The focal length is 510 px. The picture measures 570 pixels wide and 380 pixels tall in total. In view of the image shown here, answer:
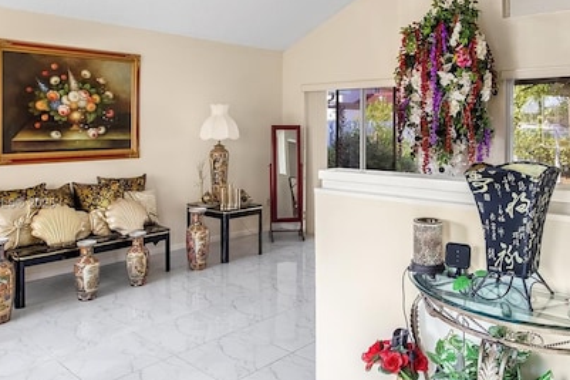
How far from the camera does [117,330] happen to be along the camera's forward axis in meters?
3.96

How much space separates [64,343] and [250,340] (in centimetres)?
131

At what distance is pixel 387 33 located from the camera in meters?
6.29

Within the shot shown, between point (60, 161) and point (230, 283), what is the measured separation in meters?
2.18

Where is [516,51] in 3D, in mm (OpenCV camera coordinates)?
(2418, -1436, 5189)

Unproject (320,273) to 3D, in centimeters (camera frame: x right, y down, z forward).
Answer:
(18, 42, 256)

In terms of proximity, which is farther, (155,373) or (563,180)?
(563,180)

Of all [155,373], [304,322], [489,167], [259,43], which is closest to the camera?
[489,167]

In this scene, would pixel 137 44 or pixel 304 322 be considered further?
pixel 137 44

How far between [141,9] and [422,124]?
3.19 metres

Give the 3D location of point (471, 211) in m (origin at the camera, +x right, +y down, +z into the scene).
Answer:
(0.73, 0.08, 1.95)

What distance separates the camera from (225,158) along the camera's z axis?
21.4 ft

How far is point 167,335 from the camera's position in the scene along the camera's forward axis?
12.6 ft

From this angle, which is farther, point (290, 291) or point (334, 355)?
point (290, 291)

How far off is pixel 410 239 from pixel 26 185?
14.4ft

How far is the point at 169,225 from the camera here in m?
6.44

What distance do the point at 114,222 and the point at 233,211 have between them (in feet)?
4.52

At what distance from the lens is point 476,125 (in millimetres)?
5097

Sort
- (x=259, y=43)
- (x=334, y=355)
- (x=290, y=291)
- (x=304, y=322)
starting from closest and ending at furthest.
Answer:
(x=334, y=355), (x=304, y=322), (x=290, y=291), (x=259, y=43)

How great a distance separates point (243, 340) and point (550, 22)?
422 cm

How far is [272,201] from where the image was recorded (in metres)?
7.45

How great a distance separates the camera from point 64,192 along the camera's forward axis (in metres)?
5.35

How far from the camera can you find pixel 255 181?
7.45 meters
